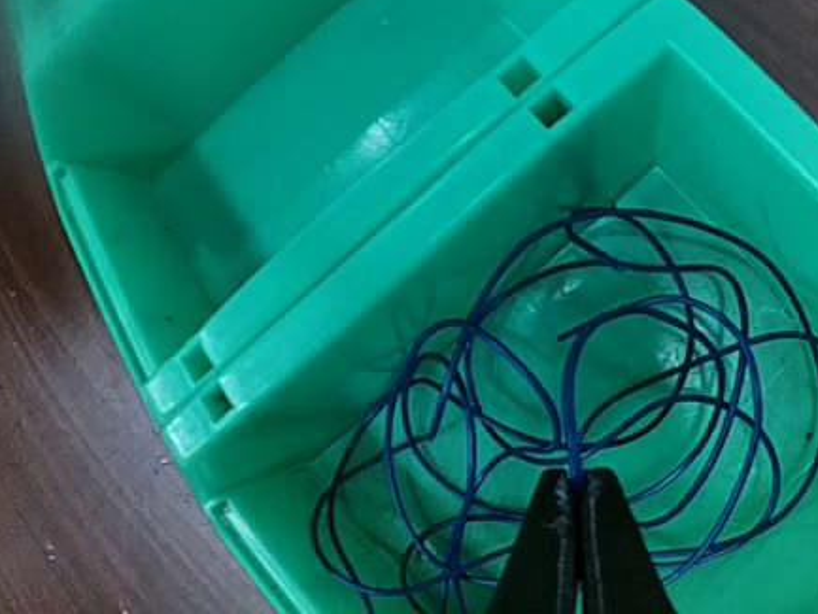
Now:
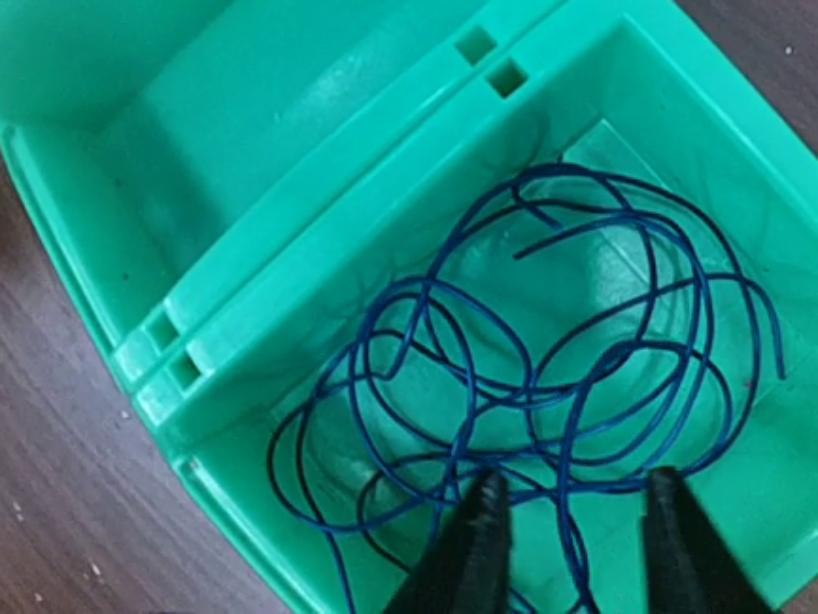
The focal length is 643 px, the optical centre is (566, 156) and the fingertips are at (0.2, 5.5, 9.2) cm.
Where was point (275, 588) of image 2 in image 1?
out of view
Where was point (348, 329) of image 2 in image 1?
[389, 381]
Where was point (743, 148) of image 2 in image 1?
[798, 176]
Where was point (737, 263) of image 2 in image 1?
[801, 309]
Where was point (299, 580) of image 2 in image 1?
out of view
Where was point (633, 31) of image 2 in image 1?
[679, 59]
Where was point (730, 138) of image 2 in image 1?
[783, 167]
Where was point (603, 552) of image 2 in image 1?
out of view
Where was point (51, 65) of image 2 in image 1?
[104, 109]
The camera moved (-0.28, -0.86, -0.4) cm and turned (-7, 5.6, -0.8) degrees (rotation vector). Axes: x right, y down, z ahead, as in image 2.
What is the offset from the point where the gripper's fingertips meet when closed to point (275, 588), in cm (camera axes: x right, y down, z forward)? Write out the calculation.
In image 1: out of view, so can't triangulate
Depth ≈ 14.0 cm
Right of the camera ≈ -8.2 cm
Down from the camera ≈ 12.2 cm
Offset = (right, down, depth) − fingertips = (-8.2, 12.2, 14.0) − (0.2, 5.5, 9.2) = (-8.4, 6.7, 4.8) cm
If I closed now, would that point be between the fingertips? no
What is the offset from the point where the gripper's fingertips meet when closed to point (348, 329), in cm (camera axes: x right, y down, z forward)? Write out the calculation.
In image 1: (389, 381)
Lens distortion: too large to triangulate
Depth ≈ 16.7 cm
Right of the camera ≈ -6.0 cm
Down from the camera ≈ 4.8 cm
Offset = (right, down, depth) − fingertips = (-6.0, 4.8, 16.7) − (0.2, 5.5, 9.2) = (-6.2, -0.7, 7.5) cm
If I closed now, would that point be between the fingertips? no
